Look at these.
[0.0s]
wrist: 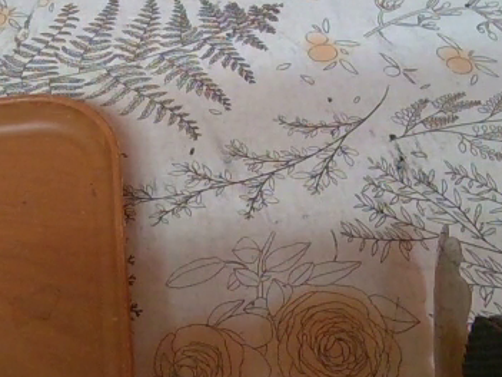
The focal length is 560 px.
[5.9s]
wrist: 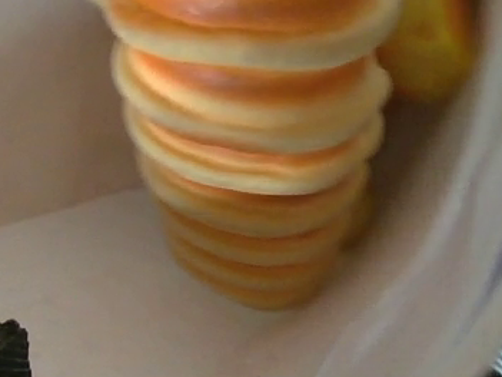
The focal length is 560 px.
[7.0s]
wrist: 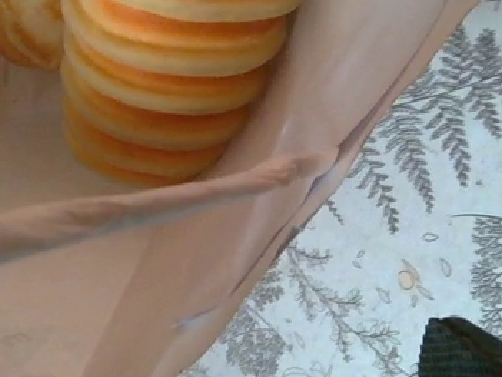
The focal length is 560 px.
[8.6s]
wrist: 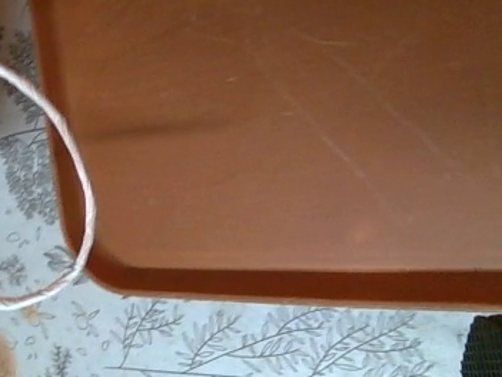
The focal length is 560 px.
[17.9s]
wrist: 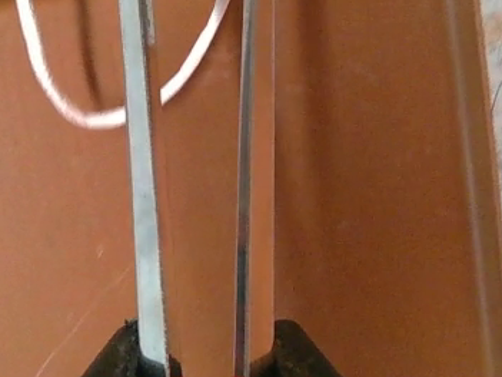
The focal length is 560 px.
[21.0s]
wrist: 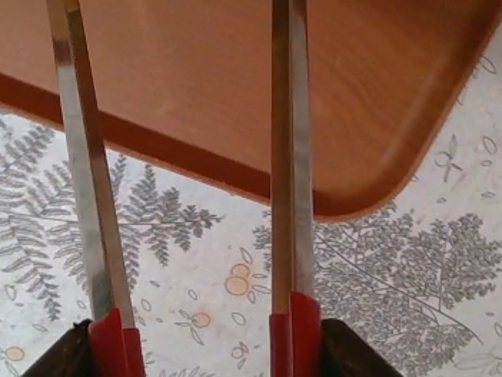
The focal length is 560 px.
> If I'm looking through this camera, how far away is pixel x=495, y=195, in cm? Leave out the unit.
25.8
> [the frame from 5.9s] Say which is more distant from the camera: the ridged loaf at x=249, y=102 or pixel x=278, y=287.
pixel x=278, y=287
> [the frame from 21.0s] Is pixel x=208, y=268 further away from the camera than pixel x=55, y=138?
Yep.
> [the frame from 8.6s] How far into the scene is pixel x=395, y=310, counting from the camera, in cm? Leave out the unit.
20.2
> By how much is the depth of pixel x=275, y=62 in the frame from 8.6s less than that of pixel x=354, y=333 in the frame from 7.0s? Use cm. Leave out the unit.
5.2
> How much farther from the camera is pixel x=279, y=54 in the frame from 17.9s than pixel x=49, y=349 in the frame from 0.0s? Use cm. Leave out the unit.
5.9
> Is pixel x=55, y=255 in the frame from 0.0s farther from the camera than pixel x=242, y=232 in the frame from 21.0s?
Nope.
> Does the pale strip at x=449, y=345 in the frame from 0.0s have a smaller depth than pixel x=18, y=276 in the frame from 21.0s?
Yep.
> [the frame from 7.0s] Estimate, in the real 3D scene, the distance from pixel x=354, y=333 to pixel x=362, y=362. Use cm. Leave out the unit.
1.2
